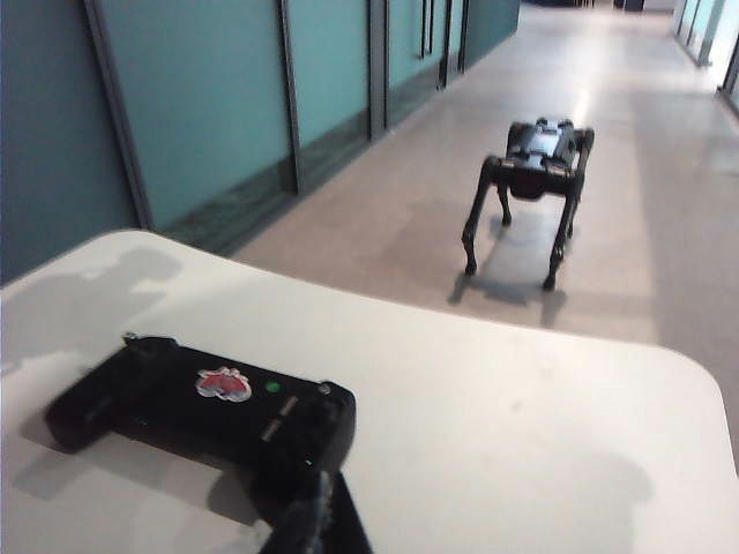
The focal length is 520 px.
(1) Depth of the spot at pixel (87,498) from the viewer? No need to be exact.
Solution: 37 cm.
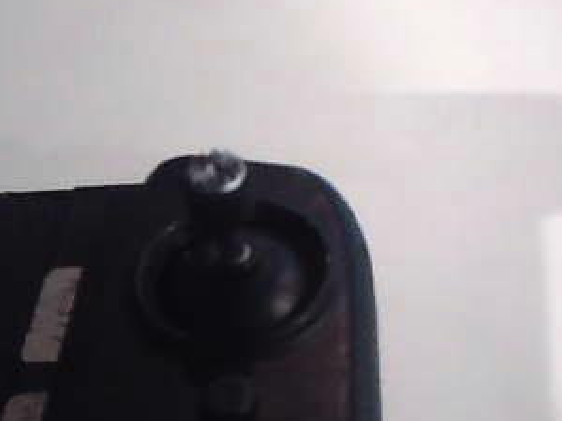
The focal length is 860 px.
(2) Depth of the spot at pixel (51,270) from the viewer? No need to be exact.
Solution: 15 cm.
